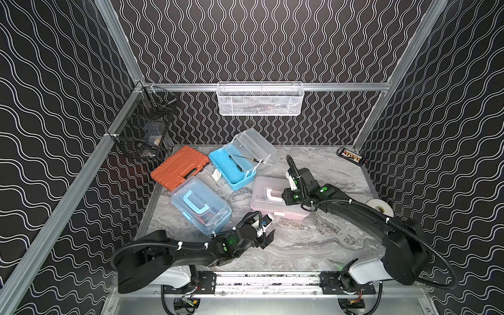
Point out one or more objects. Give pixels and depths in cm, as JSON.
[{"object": "red tool case", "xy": [190, 161], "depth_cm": 107.8}, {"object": "black bit set case", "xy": [347, 154], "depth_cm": 116.4}, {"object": "thin yellow screwdriver", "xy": [253, 160], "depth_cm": 104.2}, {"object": "black green screwdriver", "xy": [231, 157], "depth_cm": 106.0}]
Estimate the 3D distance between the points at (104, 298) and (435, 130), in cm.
175.2
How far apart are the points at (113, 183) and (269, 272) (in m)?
0.713
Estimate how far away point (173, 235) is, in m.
0.877
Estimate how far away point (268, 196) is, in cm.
86.2
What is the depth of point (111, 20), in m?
0.727
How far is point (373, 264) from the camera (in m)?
0.544
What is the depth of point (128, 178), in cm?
85.7
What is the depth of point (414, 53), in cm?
81.6
